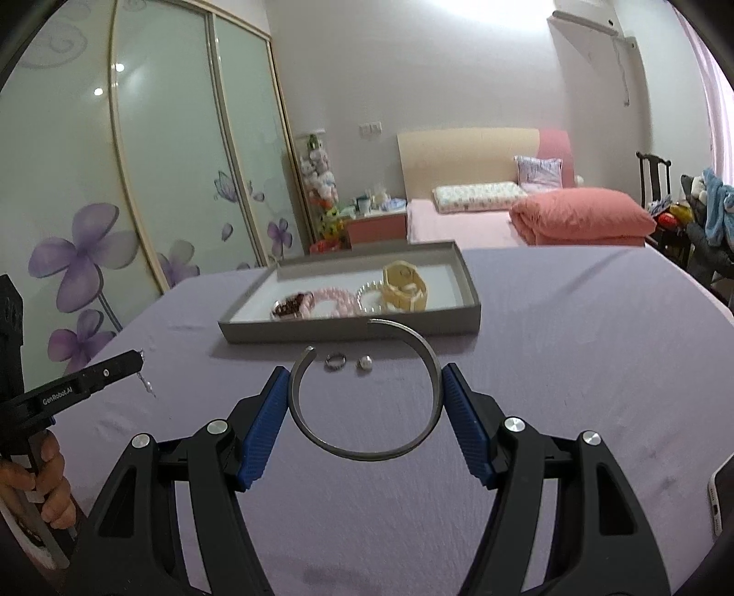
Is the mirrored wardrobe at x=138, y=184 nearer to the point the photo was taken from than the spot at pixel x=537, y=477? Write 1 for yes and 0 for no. 0
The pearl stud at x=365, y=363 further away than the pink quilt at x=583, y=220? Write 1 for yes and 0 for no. 0
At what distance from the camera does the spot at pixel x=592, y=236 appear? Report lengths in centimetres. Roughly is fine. Approximately 91 centimetres.
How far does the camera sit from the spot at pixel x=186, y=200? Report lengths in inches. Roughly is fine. The spot at pixel x=186, y=200 sits about 42 inches away.
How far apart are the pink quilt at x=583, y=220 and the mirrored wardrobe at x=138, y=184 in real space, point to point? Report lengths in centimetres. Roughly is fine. Estimated: 182 centimetres.
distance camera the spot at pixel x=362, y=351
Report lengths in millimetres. It's 300 millimetres away.
